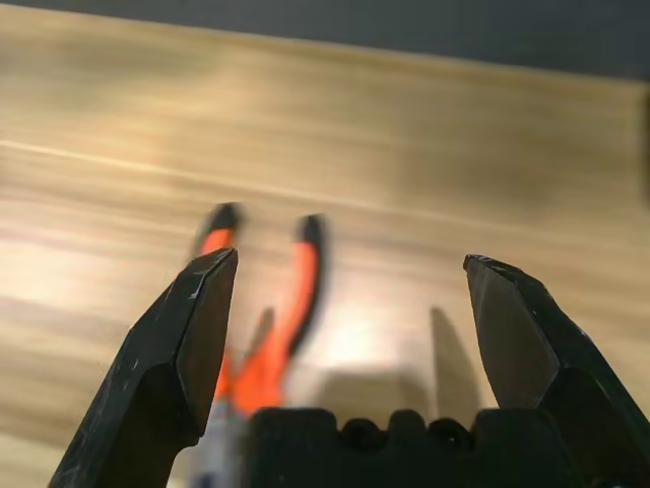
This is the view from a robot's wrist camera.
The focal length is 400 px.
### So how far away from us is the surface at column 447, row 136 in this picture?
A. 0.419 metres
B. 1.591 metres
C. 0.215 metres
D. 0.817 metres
C

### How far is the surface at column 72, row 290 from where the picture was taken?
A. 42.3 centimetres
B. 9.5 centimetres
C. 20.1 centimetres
C

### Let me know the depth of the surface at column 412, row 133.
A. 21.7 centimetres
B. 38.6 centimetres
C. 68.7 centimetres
A

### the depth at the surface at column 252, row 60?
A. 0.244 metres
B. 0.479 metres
A

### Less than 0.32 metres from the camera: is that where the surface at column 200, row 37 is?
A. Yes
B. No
A

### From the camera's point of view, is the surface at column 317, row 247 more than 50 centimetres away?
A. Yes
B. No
B

